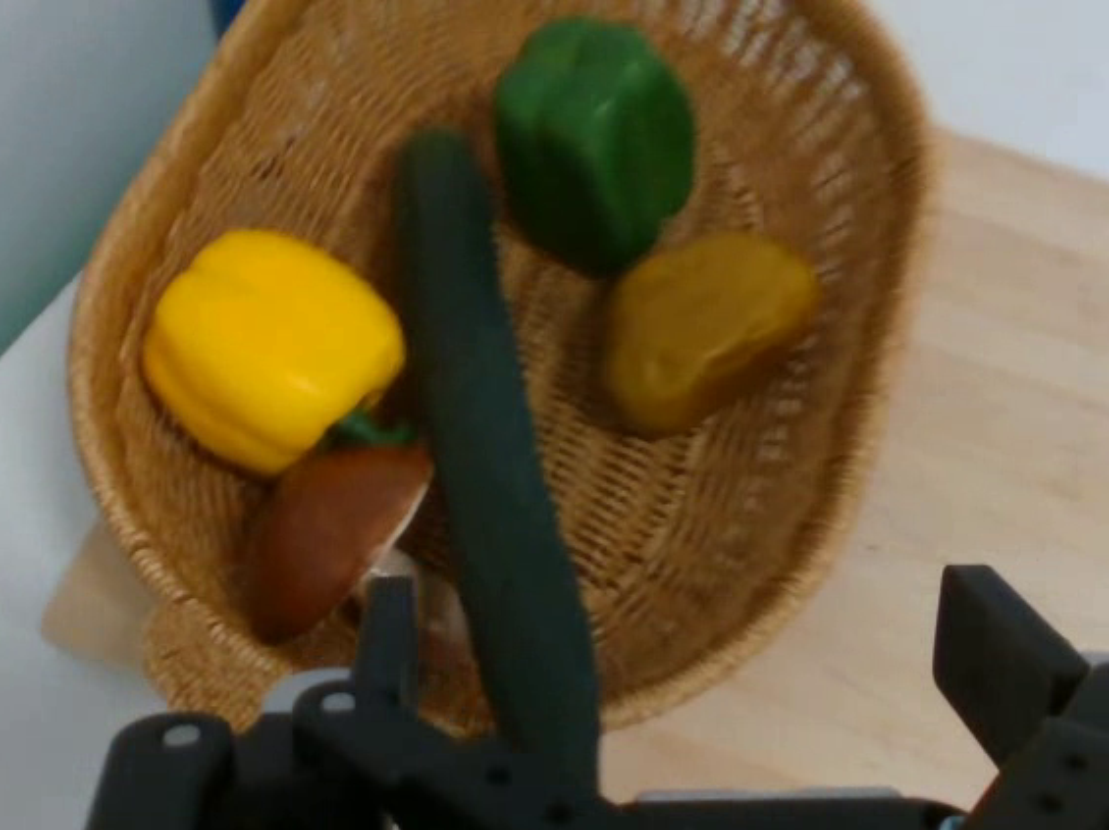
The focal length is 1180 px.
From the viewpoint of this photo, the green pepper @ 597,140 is 42.6 cm away.
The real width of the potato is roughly 6.3 cm.
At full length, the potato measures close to 8.9 cm.
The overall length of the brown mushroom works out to 7.0 cm.
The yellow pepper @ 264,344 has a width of 7.8 cm.
